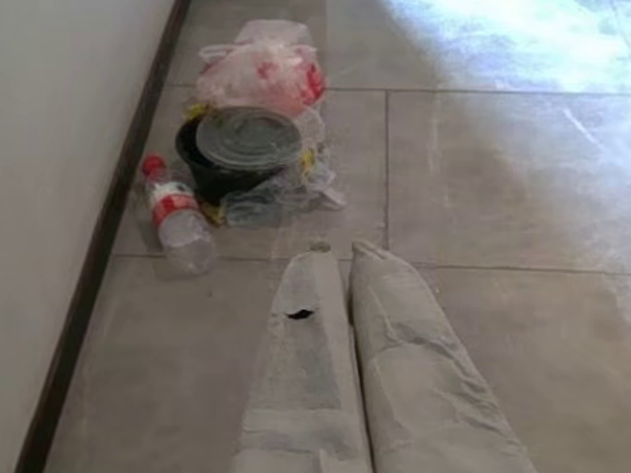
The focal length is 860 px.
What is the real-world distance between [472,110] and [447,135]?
0.079 meters

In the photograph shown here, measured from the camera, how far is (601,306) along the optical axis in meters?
1.052

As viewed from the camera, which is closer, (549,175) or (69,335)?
(69,335)

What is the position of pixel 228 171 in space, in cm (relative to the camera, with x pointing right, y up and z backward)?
(-11.5, 8.2, -113.3)

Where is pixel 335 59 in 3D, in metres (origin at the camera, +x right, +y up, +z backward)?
(0.031, 0.293, -1.482)

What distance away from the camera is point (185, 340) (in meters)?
1.006

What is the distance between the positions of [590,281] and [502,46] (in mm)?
569

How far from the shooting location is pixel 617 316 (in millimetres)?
1037

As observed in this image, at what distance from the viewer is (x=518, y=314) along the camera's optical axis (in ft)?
3.411

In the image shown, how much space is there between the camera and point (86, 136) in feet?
3.442

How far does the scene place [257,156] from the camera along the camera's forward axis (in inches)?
45.06

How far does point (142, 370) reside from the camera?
970mm

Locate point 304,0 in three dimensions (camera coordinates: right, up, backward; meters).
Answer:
(-0.022, 0.432, -1.636)

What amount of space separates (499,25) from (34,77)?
94.4 cm

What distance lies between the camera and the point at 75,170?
3.295 ft

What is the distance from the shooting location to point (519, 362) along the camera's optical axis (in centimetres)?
98.2

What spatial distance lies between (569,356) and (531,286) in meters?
0.114

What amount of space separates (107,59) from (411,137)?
46.1 cm

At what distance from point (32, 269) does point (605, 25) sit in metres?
1.127
